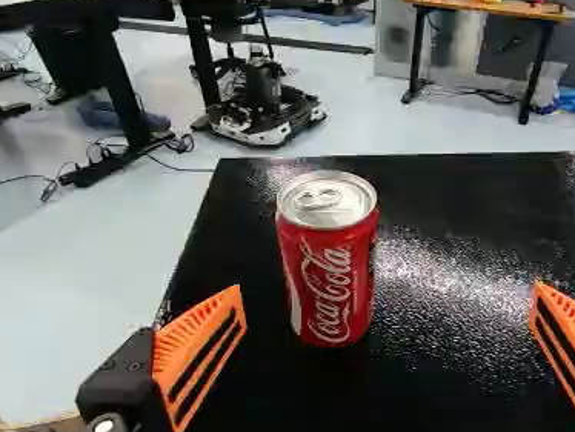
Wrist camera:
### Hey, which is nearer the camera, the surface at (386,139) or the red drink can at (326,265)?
the red drink can at (326,265)

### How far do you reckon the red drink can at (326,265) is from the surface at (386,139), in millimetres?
2170 mm

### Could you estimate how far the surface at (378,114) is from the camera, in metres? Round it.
2.52 m

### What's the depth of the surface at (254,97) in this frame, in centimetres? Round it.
225 cm

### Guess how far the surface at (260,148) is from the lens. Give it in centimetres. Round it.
222 cm

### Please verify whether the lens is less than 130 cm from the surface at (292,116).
no

